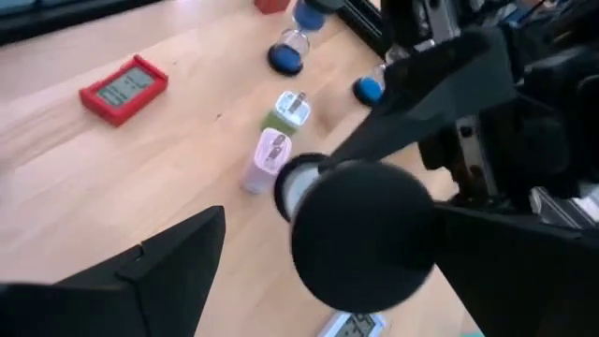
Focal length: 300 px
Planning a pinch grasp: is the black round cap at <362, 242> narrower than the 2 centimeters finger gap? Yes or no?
no
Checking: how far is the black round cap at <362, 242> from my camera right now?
approx. 3.5 inches
